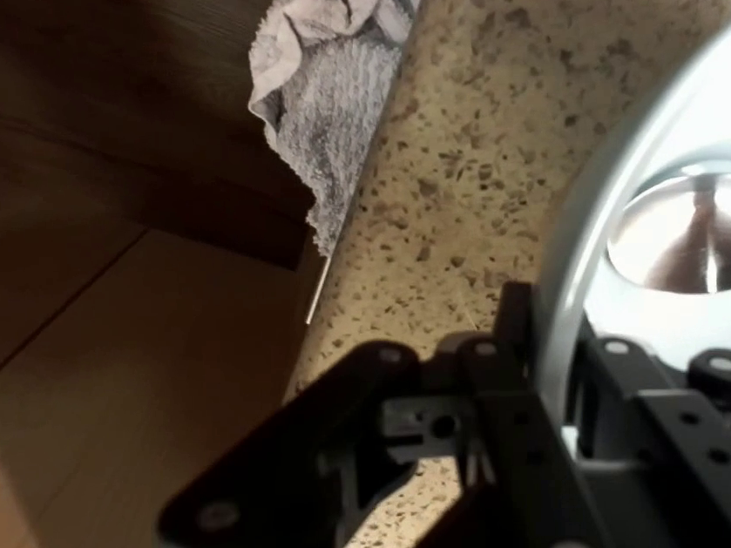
**Question:** Distance of the cloth at pixel (332, 80) from camera < 40 centimetres?
**Answer:** Yep.

**Question:** Distance of the metal spoon at pixel (698, 233) from camera < 10 centimetres?
**Answer:** Nope.

**Question:** Distance of pixel (213, 148) from camera < 300 centimetres?
**Answer:** Yep.

**Question:** Distance of pixel (562, 449) from camera < 4 centimetres?
**Answer:** Nope.

**Question:** Distance of pixel (94, 106) from camera < 50 centimetres?
**Answer:** Nope.

**Question:** Distance of pixel (716, 324) from camera < 26 centimetres?
**Answer:** Yep.

**Question:** For this photo, is pixel (192, 410) or pixel (227, 9) closer to the camera?
**Answer:** Pixel (192, 410).

